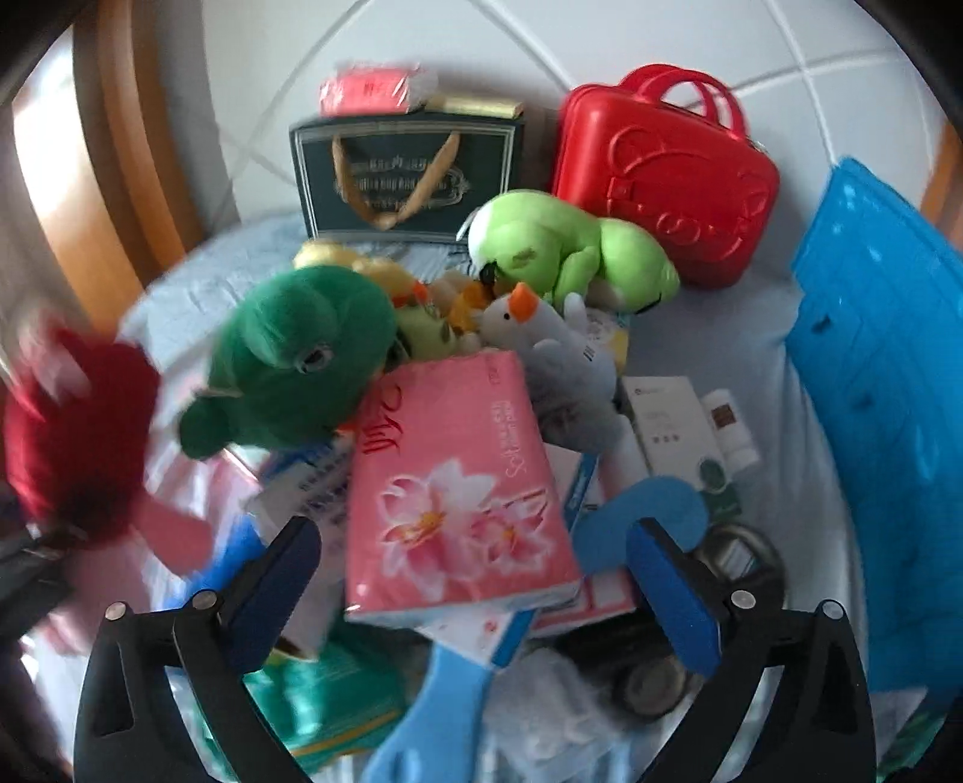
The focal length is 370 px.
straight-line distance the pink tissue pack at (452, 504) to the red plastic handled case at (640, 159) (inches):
14.7
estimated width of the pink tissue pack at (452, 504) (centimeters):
7.1
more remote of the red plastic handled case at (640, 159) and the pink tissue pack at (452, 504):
red plastic handled case
